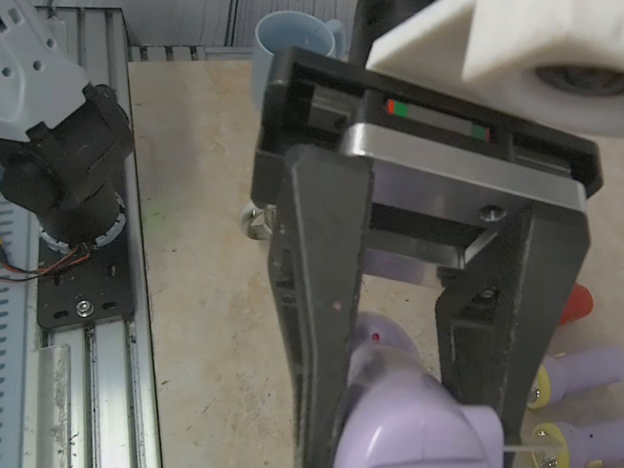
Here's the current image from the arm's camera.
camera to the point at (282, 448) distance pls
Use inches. 16.9
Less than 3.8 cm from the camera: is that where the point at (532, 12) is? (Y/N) N.
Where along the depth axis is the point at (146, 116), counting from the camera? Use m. 0.605
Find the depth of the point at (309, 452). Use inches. 4.6
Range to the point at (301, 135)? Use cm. 14.8
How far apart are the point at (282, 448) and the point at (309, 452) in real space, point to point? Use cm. 33.6
